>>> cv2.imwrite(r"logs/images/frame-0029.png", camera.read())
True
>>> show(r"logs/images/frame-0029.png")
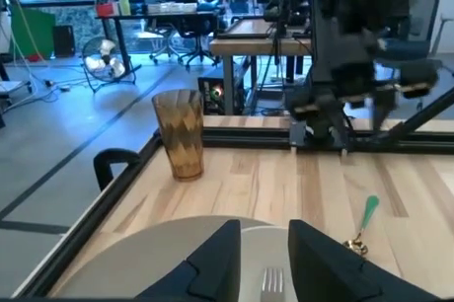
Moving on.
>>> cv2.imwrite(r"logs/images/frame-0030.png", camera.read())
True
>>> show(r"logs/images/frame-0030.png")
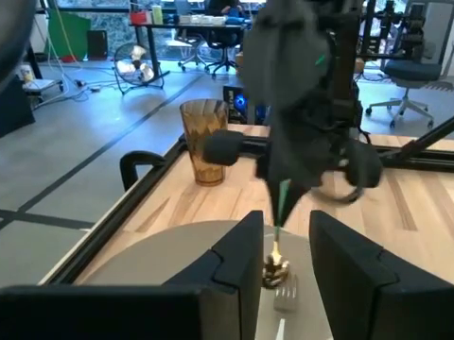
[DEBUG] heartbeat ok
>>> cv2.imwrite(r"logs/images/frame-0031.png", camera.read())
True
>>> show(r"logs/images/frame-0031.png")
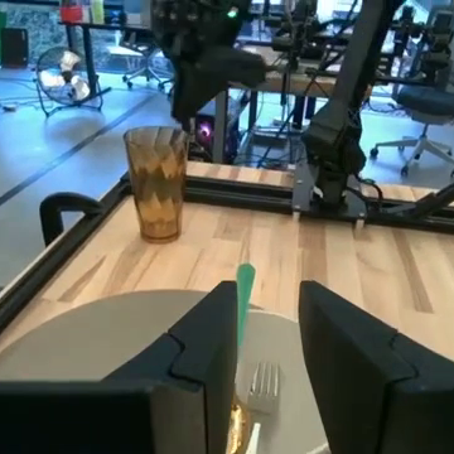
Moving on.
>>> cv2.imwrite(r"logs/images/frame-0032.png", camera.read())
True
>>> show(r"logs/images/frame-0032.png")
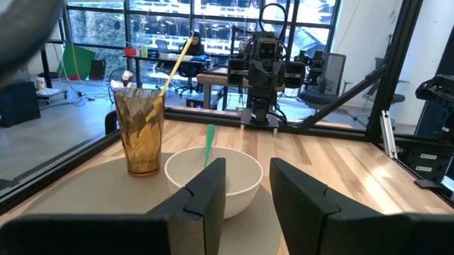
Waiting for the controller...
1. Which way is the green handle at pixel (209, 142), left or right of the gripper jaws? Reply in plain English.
Left, no doubt.
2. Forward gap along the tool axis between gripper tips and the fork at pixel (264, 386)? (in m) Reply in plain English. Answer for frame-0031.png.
0.223 m ahead.
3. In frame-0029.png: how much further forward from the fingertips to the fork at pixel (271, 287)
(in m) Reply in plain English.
Roughly 0.226 m ahead of the tips.
